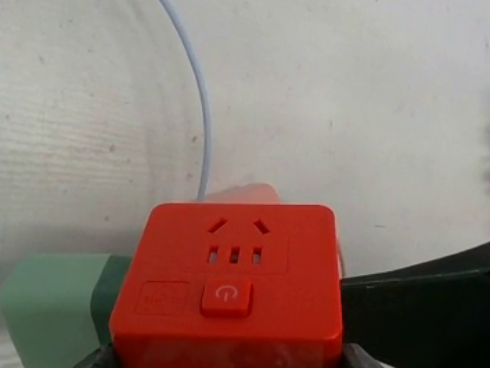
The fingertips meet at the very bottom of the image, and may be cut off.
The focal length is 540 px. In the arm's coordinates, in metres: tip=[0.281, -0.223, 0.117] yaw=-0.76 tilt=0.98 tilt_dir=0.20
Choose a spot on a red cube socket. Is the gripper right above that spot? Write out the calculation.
Red cube socket: pixel (227, 321)
Where the gripper would land: (232, 353)
Offset right in the image: about -0.010 m
Offset up in the image: about 0.012 m
Image right, in the arm's axes = (cos(yaw), sin(yaw)) = (cos(-0.76), sin(-0.76)) = (0.725, -0.689)
Image up, in the arm's axes = (-sin(yaw), cos(yaw)) = (0.689, 0.725)
Move = offset right * image right + offset up * image up = -0.010 * (0.725, -0.689) + 0.012 * (0.689, 0.725) = (0.001, 0.016) m
Goal = tip + move = (0.281, -0.223) + (0.001, 0.016) = (0.282, -0.207) m
Distance to move = sqrt(0.001^2 + 0.016^2) = 0.016 m
Lined up (within 0.02 m)? 0.016 < 0.02, so yes
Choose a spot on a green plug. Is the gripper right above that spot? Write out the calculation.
Green plug: pixel (57, 298)
Where the gripper would land: (232, 353)
Offset right in the image: about -0.031 m
Offset up in the image: about 0.014 m
Image right, in the arm's axes = (cos(yaw), sin(yaw)) = (cos(-0.76), sin(-0.76)) = (0.725, -0.689)
Image up, in the arm's axes = (-sin(yaw), cos(yaw)) = (0.689, 0.725)
Move = offset right * image right + offset up * image up = -0.031 * (0.725, -0.689) + 0.014 * (0.689, 0.725) = (-0.013, 0.032) m
Goal = tip + move = (0.281, -0.223) + (-0.013, 0.032) = (0.268, -0.191) m
Distance to move = sqrt((-0.013)^2 + 0.032^2) = 0.035 m
Lined up (within 0.02 m)? 0.035 >= 0.02, so no
